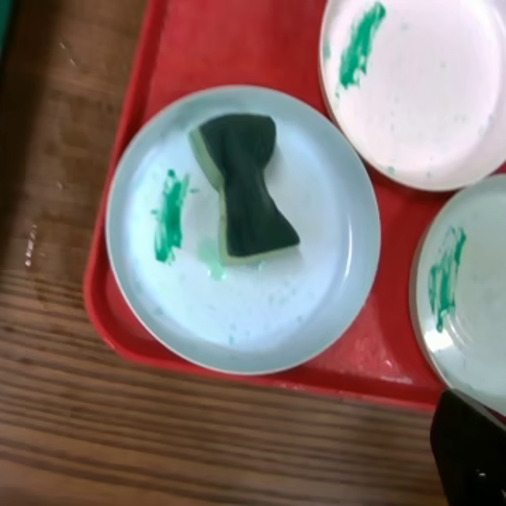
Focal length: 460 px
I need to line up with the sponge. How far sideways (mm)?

Right 25 millimeters

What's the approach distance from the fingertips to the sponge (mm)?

198 millimeters

